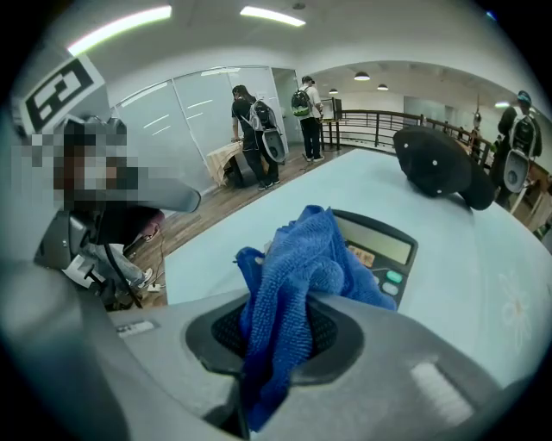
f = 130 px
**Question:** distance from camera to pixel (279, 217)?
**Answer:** 0.24 metres

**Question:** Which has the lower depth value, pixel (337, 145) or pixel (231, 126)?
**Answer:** pixel (231, 126)

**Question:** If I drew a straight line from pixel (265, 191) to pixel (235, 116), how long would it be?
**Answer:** 1.17 metres

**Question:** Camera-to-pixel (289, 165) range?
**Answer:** 2.67 metres

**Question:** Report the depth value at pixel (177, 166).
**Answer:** 2.02 metres

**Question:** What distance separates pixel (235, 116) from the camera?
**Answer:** 1.41 metres

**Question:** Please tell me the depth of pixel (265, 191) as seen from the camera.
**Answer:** 2.00 metres

